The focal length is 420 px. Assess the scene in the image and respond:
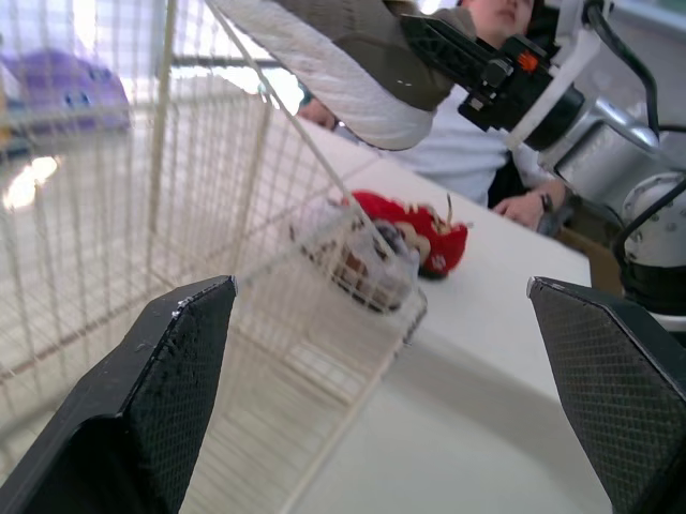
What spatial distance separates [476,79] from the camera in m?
0.258

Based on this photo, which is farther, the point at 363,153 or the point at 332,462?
the point at 363,153

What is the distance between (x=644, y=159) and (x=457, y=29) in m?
0.138

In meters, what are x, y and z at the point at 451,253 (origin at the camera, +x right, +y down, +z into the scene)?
(0.119, -0.004, 0.474)

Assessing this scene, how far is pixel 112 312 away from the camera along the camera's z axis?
12.31 inches

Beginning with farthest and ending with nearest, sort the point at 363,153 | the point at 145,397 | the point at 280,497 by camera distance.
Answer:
1. the point at 363,153
2. the point at 280,497
3. the point at 145,397

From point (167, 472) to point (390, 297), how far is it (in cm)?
33.7

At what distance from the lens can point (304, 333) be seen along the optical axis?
0.356 metres

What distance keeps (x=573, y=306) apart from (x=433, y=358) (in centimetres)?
31.3

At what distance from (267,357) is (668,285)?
28.3 cm

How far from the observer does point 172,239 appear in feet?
1.264

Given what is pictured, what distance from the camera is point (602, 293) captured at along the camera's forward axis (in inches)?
3.18

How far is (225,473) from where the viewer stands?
0.245 metres

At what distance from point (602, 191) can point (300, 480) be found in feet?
0.862

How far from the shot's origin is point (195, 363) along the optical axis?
0.075m

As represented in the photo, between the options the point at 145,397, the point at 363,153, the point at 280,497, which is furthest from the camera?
the point at 363,153

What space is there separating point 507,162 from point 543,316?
0.970 metres

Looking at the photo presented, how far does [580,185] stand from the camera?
27.4 cm

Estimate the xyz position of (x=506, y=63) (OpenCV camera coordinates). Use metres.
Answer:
(0.096, -0.115, 0.251)

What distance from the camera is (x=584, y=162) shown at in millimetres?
267

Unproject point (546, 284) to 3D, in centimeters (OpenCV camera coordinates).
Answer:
(4.5, 0.6, 9.6)

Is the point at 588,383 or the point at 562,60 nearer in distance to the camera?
the point at 588,383

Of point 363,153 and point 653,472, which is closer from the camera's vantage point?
point 653,472
